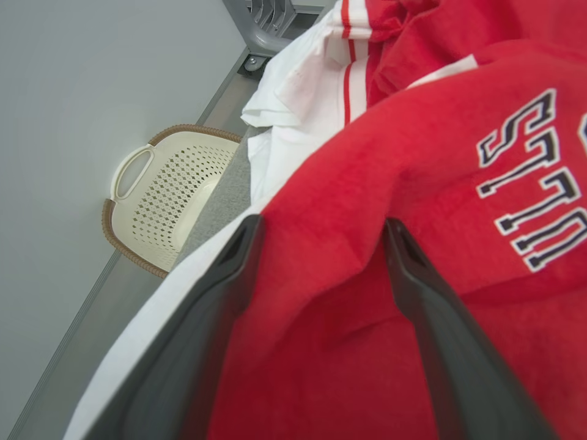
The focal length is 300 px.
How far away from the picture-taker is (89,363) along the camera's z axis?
502 mm

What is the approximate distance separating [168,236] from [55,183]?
0.648 feet

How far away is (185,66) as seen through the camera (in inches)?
20.38

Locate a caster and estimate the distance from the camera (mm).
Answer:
(252, 63), 635 mm

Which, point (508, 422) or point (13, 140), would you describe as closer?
point (508, 422)

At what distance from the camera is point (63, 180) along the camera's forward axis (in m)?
0.422

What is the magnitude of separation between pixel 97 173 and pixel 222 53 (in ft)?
1.048

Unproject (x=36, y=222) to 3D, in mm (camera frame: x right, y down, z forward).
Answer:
(-346, 3, 412)

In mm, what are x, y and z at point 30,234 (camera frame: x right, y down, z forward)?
(-353, 20, 410)

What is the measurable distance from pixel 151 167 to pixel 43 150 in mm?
154

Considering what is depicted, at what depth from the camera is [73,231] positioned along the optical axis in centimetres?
45.9

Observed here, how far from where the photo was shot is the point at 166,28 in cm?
46.2

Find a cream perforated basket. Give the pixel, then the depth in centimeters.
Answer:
[167,189], 55.8 centimeters

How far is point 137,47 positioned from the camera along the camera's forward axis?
439mm

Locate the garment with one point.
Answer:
(411, 140)

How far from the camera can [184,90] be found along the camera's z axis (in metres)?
0.535

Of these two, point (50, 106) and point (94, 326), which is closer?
point (50, 106)

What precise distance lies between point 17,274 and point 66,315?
0.114 meters

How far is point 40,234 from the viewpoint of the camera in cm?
42.1

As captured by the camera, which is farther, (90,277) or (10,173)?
(90,277)
